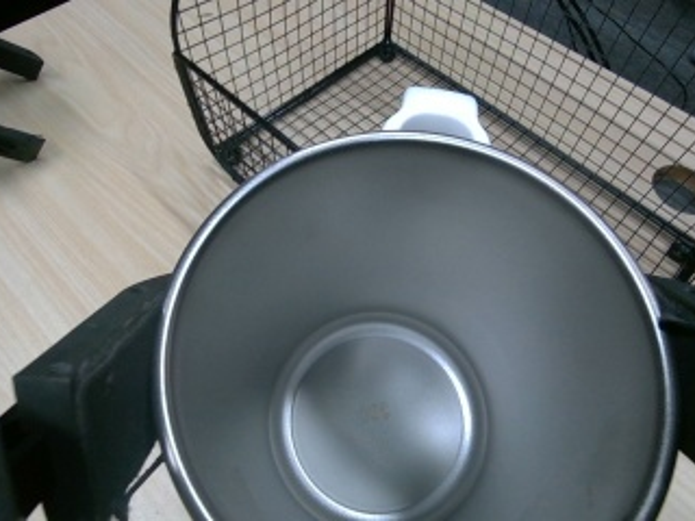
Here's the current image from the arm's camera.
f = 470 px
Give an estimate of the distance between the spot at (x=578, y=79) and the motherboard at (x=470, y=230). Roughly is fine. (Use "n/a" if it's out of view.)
n/a

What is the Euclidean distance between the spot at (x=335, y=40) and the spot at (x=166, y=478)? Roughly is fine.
It's about 39cm.

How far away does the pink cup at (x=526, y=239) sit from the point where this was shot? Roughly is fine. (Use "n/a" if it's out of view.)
n/a

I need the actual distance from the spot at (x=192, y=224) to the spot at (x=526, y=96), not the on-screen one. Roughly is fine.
31cm

